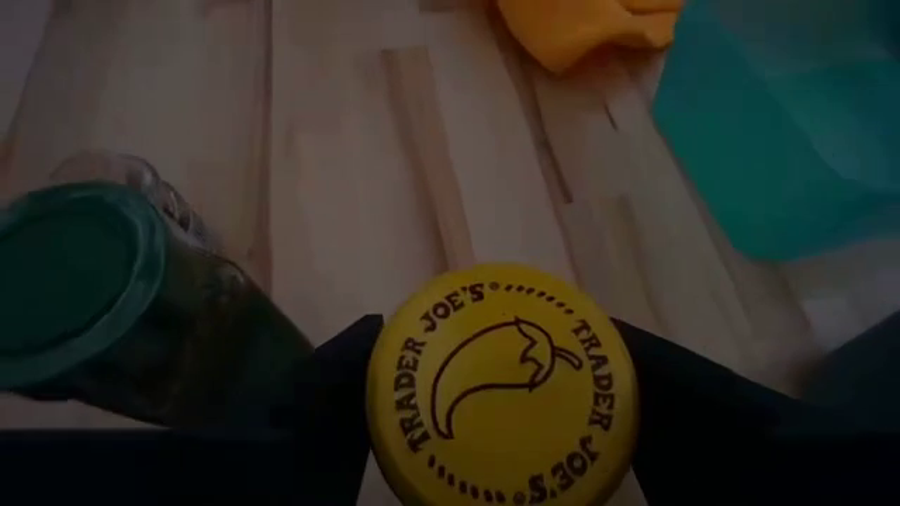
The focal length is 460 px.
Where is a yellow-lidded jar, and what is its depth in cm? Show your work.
Position in the image: (502, 383)
Opposite edges: (367, 385), (636, 385)
Apparent size = 636 - 367 = 269 px
Physical size ≈ 4.5 cm
Depth = focal length * physical size / apparent size = 460 * 4.5 / 269 = 7.7 cm
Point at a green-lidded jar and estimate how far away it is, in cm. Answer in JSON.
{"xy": [71, 281], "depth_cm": 8.9}
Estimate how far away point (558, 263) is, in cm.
21.0
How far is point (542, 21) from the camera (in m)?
0.253
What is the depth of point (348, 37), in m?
0.277
